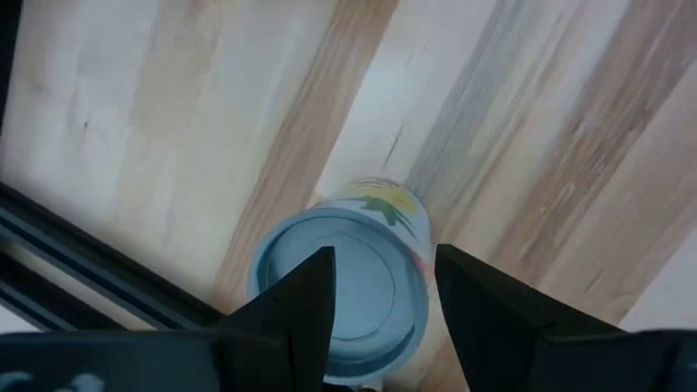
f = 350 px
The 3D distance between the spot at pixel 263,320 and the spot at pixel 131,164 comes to 21.8 centimetres.
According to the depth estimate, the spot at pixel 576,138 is 17.1 centimetres from the camera.
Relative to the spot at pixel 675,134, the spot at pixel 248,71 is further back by 4.1 centimetres.
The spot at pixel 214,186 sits 22.0 centimetres from the camera.
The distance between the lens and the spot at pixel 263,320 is 6.1 centimetres.
